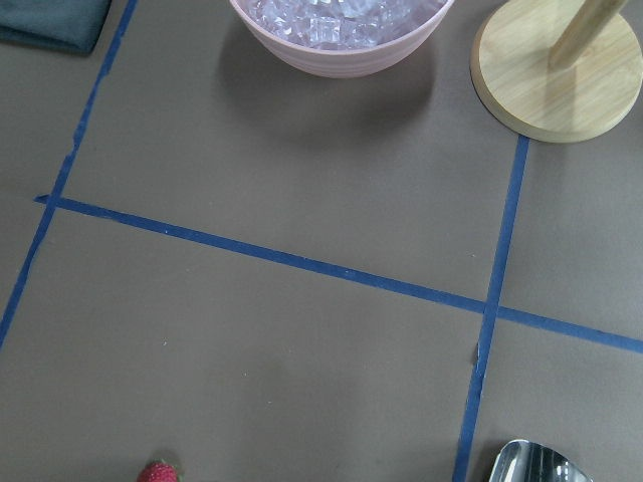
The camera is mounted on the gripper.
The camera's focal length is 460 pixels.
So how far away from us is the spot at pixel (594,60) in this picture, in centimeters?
It's roughly 41.3 centimeters from the lens.
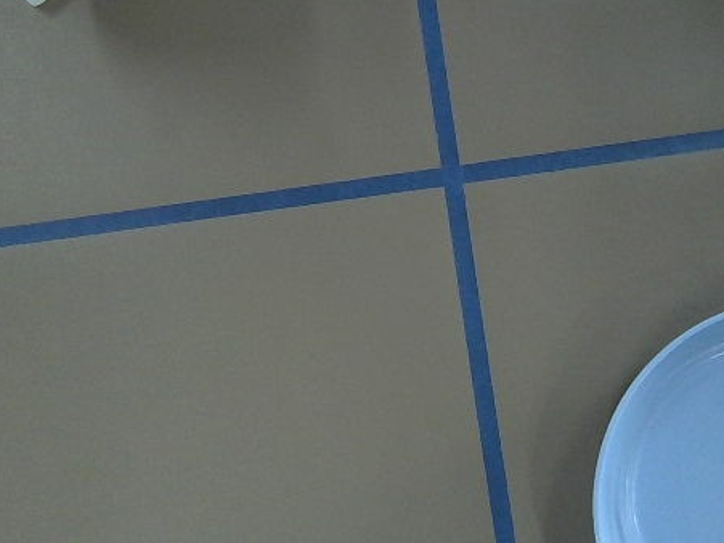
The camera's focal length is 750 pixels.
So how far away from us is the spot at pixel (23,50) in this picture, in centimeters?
It's roughly 40.6 centimeters from the lens.
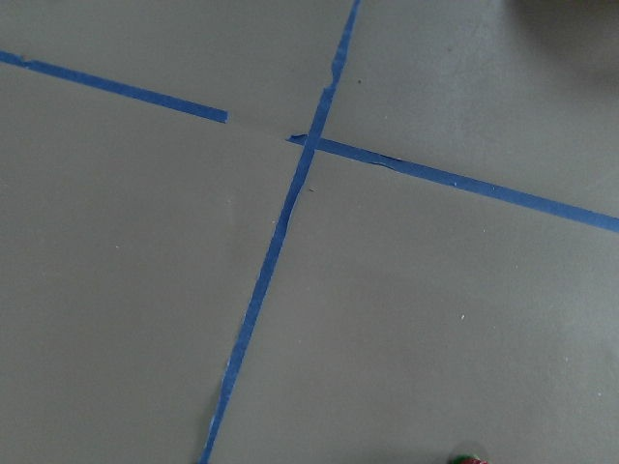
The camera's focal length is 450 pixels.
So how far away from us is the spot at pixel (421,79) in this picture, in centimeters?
It's roughly 34.7 centimeters from the lens.
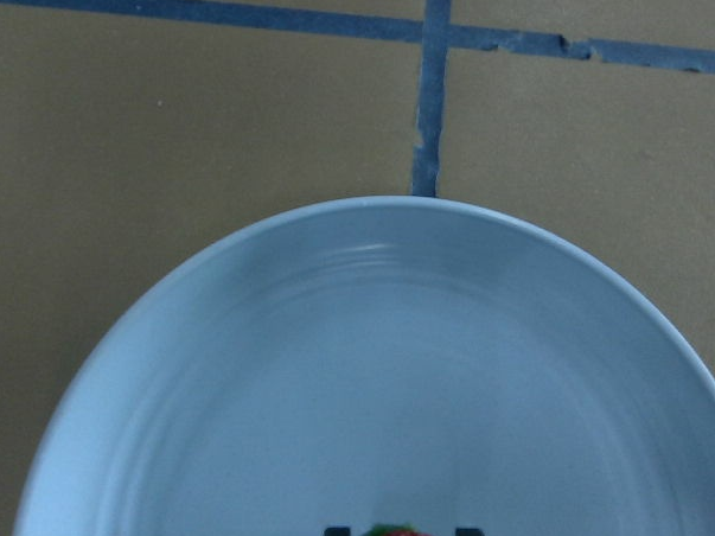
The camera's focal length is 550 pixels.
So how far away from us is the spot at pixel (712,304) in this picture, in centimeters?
It's roughly 18.5 centimeters from the lens.
